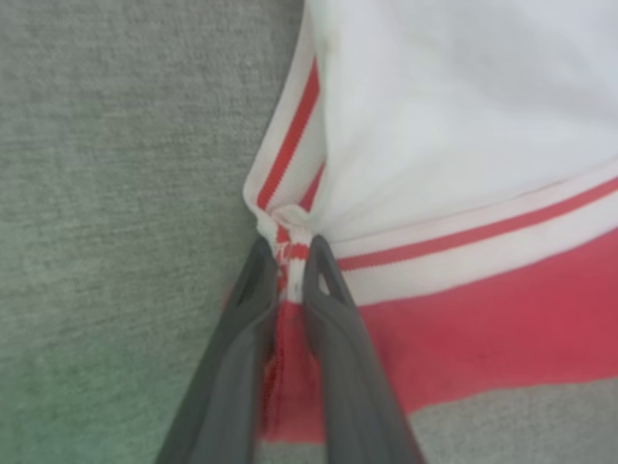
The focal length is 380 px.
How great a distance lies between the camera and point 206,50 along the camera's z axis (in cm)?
8.4

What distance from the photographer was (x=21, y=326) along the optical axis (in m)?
0.08

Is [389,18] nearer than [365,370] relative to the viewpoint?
No

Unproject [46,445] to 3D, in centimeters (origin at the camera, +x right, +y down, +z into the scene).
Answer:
(-5.9, 4.8, 8.4)

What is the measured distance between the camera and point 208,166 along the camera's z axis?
0.09 m

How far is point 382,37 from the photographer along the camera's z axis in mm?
89

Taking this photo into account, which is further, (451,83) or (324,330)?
(451,83)

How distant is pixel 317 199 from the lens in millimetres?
91

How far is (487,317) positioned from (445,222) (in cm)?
3.2

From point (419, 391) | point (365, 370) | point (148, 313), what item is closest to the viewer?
point (365, 370)

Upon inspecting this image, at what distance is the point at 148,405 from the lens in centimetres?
9.0

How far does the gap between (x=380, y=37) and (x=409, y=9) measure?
11 mm

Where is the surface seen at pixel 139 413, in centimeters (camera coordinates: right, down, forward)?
(-4.0, 4.3, 9.0)

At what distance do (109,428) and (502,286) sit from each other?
0.11 meters

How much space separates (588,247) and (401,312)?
7.0 centimetres

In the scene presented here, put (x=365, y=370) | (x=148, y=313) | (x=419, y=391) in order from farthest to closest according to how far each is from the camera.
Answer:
(x=419, y=391)
(x=148, y=313)
(x=365, y=370)

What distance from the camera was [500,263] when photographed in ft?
0.37

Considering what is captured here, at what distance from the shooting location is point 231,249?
9.1cm

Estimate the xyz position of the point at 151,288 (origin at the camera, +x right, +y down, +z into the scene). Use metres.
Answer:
(-0.036, 0.013, 0.087)

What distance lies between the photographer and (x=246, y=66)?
87mm

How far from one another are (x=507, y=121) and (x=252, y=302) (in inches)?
3.27

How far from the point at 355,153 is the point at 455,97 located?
3.2cm

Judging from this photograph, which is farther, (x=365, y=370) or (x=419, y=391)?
(x=419, y=391)
